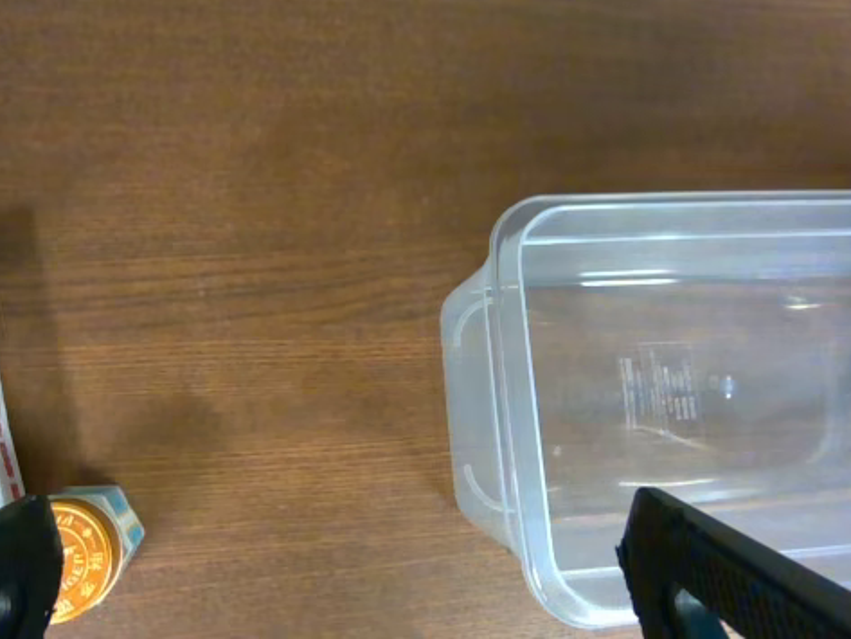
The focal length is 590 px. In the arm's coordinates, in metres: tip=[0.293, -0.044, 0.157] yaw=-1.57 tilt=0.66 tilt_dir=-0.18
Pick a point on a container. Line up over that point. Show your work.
Container: at (682, 326)
Where the gripper would land: (293, 463)
Offset right in the image ≈ 0.199 m
Offset up in the image ≈ 0.068 m
Image right, in the arm's axes = (cos(yaw), sin(yaw)) = (cos(-1.57), sin(-1.57)) = (0.001, -1.000)
Image up, in the arm's axes = (-sin(yaw), cos(yaw)) = (1.000, 0.001)
Move = offset right · image right + offset up · image up = 0.199 · (0.001, -1.000) + 0.068 · (1.000, 0.001) = (0.068, -0.199) m
Target = tip + move = (0.293, -0.044) + (0.068, -0.199) = (0.361, -0.243) m
Length of the move = √(0.068² + (-0.199)²) = 0.210 m
Lined up before moving (within 0.02 m)? 0.210 ≥ 0.02, so no
